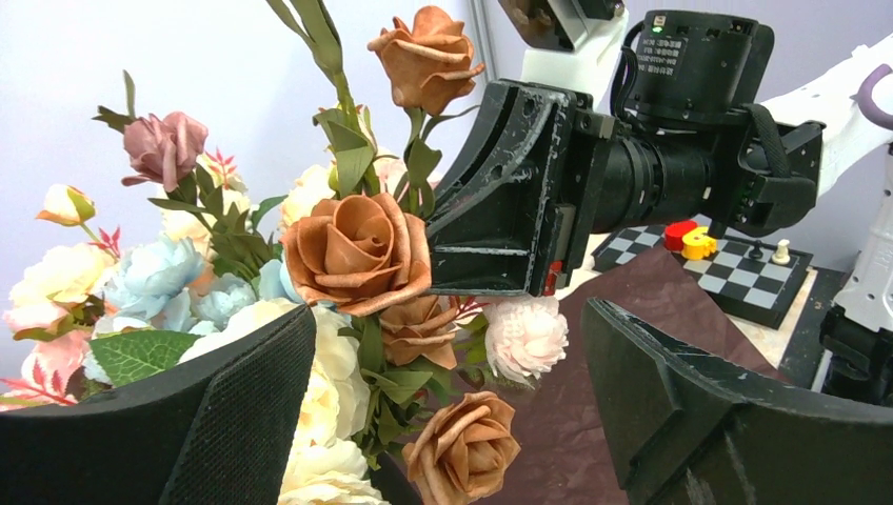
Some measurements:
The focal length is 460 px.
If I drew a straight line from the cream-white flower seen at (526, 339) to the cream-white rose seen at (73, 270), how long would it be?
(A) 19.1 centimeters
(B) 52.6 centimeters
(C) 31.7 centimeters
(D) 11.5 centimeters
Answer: C
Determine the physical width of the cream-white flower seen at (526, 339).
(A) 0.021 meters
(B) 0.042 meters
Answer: B
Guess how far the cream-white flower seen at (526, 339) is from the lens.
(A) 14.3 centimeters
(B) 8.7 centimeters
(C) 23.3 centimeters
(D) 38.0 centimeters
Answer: C
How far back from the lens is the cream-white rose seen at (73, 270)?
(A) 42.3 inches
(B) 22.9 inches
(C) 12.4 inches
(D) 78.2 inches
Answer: C
